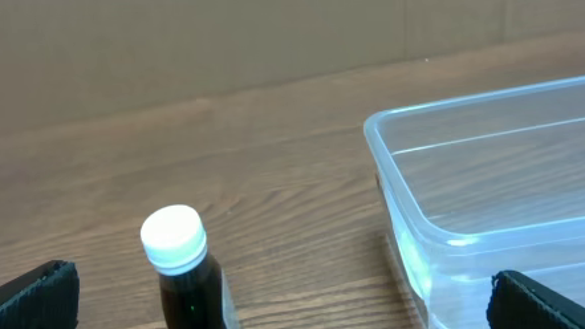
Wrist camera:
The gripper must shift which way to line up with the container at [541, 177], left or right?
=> right
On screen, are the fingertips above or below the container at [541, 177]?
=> below
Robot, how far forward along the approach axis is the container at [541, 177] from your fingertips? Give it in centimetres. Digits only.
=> 24.2
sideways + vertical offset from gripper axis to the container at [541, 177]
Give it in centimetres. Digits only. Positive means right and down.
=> (22.1, 12.2)
